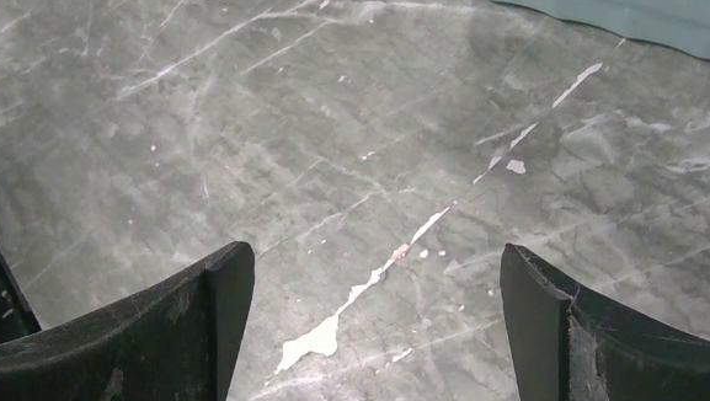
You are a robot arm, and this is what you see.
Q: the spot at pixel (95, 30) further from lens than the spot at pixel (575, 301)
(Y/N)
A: Y
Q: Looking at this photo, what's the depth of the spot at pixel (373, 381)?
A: 0.25 m
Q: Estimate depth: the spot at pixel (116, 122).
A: 0.34 m
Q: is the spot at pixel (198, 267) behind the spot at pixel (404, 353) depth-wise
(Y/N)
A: N
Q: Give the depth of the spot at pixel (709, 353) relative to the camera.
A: 0.07 m
